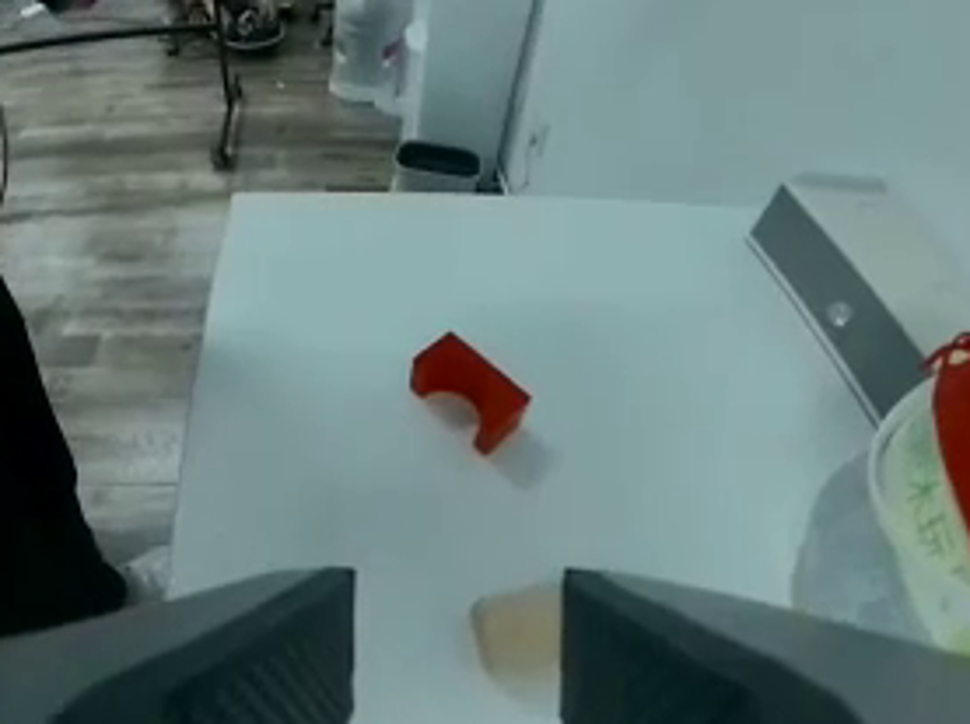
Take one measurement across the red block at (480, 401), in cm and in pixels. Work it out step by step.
True span: about 6.6 cm
Opposite edges: (424, 349), (513, 433)
Span in the image = sqrt((513 - 424)^2 + (433 - 349)^2) = 122 px
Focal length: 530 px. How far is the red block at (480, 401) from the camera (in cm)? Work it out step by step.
Depth = focal length * true span / span in the image = 530 * 6.6 / 122 = 28.7 cm
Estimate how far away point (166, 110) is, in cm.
183.9
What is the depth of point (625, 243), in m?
0.421
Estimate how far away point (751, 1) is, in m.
0.582
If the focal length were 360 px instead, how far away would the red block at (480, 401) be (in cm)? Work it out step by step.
Depth = focal length * true span / span in the image = 360 * 6.6 / 122 = 19.5 cm
